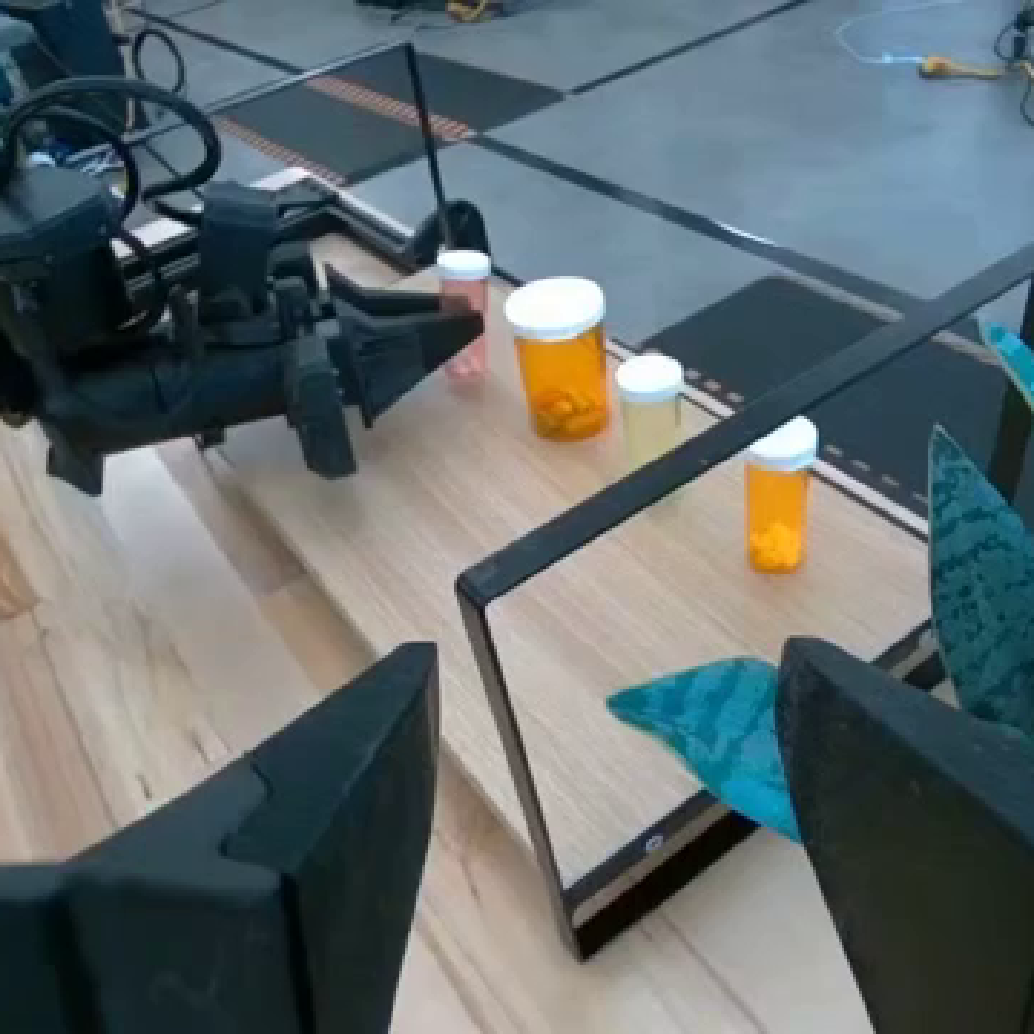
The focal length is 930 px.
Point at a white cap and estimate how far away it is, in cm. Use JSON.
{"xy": [555, 305], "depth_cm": 41.2}
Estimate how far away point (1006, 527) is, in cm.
19.3
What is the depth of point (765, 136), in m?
3.07
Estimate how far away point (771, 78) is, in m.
3.44
